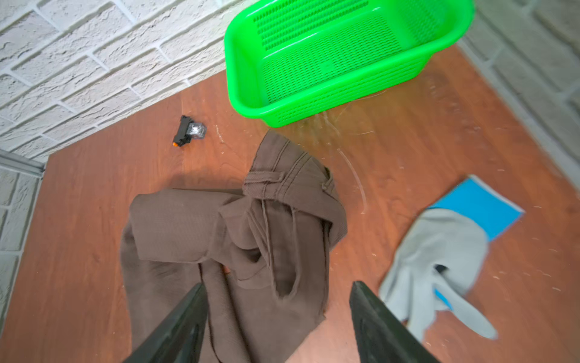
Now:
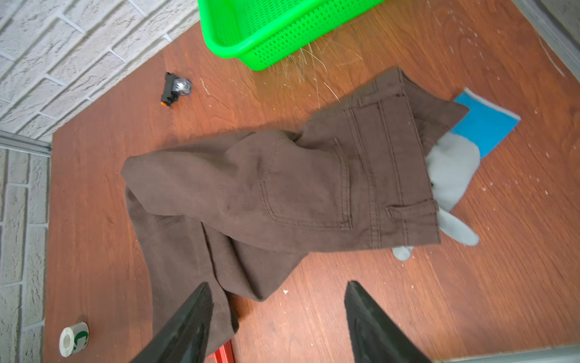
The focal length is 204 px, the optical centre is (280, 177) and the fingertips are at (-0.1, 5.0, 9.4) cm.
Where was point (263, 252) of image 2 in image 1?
[268, 320]
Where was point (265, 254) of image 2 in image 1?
[270, 323]
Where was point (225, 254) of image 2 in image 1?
[225, 318]
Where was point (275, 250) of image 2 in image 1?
[281, 320]
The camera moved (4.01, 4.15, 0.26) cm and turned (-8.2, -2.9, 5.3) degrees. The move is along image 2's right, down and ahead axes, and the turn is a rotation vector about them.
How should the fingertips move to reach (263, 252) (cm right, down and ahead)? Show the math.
Match in image 1: (268, 320)
Lens distortion: small, but non-square pixels can throw off triangulation
Estimated depth ~ 32.2 cm
Right of the camera ~ -2.6 cm
Down from the camera ~ 11.2 cm
From the fingertips = (right, down, depth) - fingertips = (-2.6, 11.2, 32.2) - (-0.1, 5.0, 9.4) = (-2.5, 6.2, 22.8) cm
Would closing now pinch that exact spot? no
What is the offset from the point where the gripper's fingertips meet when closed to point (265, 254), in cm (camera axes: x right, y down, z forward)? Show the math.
Match in image 1: (270, 323)
Lens distortion: small, but non-square pixels can throw off triangulation
Estimated depth ~ 31.9 cm
Right of the camera ~ -2.3 cm
Down from the camera ~ 11.4 cm
From the fingertips = (right, down, depth) - fingertips = (-2.3, 11.4, 31.9) - (-0.1, 5.0, 9.4) = (-2.2, 6.4, 22.5) cm
Would closing now pinch that exact spot? no
